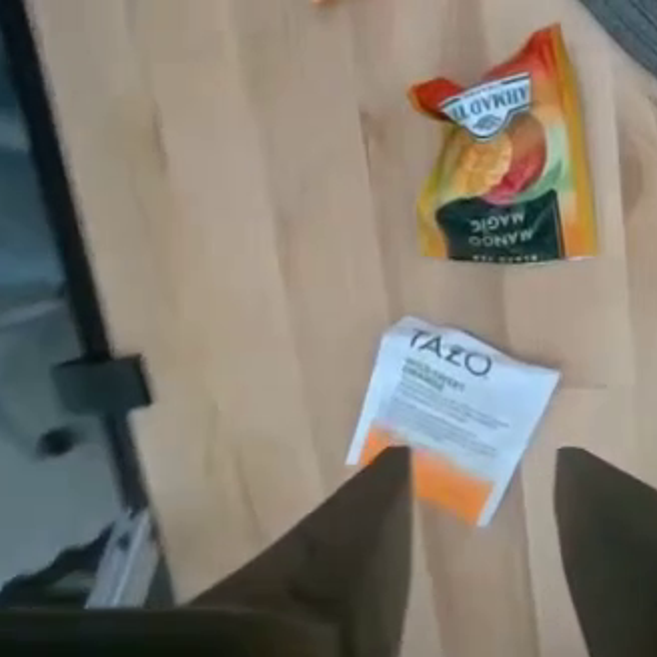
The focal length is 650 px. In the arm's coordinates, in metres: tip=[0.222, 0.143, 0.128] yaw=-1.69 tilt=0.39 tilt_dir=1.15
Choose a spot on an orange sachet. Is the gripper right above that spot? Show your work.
Orange sachet: pixel (501, 145)
Going straight down, the gripper lands at: (596, 328)
Gap right in the image: about -0.032 m
Gap up in the image: about 0.063 m
Image right, in the arm's axes = (cos(yaw), sin(yaw)) = (cos(-1.69), sin(-1.69)) = (-0.119, -0.993)
Image up, in the arm's axes = (-sin(yaw), cos(yaw)) = (0.993, -0.119)
Move = gap right * image right + gap up * image up = -0.032 * (-0.119, -0.993) + 0.063 * (0.993, -0.119) = (0.066, 0.024) m
New position = tip + move = (0.222, 0.143) + (0.066, 0.024) = (0.288, 0.167) m
Length of the move = sqrt(0.066^2 + 0.024^2) = 0.070 m
Lined up (within 0.02 m)? 0.070 >= 0.02, so no
